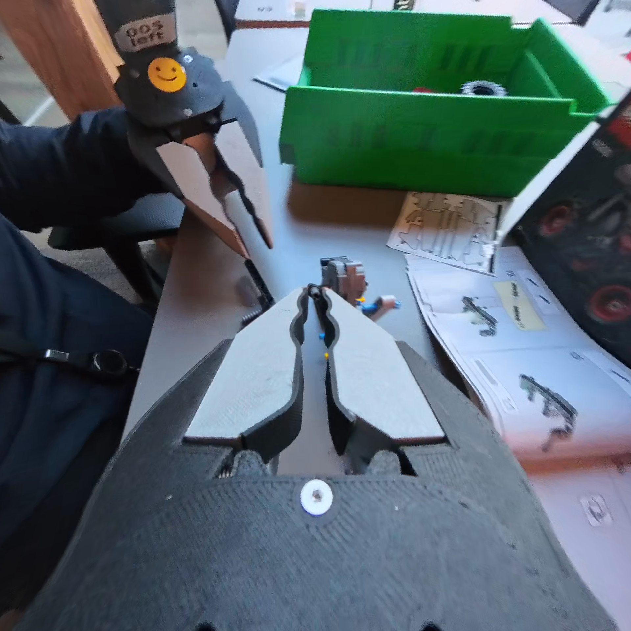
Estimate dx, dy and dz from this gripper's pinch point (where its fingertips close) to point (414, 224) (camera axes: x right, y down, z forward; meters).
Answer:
(0.112, -0.087, 0.144)

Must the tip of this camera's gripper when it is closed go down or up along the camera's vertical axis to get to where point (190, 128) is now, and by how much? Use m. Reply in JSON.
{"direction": "up", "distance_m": 0.134}

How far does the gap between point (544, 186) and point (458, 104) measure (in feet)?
0.605

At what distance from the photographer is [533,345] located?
213mm

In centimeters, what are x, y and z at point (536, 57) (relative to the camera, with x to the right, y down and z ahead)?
(26.5, -31.0, 31.8)

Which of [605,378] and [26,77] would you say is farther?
[26,77]

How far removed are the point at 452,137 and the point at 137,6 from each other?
0.852ft

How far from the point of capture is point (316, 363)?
0.219 m

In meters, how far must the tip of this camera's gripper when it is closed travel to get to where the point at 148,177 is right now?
0.287

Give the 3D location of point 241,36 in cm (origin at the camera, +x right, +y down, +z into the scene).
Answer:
(-15.4, -58.0, 55.1)

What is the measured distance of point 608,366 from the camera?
0.197 m

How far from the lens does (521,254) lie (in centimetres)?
27.6

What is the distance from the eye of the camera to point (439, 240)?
28.5cm

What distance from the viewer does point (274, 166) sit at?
0.348 metres

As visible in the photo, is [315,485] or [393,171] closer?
[315,485]

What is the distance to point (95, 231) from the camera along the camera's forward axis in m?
0.392

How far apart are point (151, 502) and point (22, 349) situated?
253mm

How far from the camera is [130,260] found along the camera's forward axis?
1.531 ft

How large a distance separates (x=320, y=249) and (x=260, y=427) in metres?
0.235

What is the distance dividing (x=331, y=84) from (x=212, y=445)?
1.621 feet

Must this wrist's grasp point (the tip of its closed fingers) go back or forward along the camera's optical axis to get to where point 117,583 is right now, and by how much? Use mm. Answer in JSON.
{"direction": "back", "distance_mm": 113}

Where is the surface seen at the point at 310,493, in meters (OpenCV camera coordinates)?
(-0.001, 0.035, 0.052)

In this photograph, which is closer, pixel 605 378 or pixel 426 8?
pixel 605 378

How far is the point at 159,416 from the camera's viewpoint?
0.069 meters

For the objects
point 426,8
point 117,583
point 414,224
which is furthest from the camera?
point 426,8

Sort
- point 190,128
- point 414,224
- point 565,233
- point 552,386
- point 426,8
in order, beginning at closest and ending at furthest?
1. point 552,386
2. point 190,128
3. point 565,233
4. point 414,224
5. point 426,8

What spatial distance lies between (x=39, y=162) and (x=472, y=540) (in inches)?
18.55
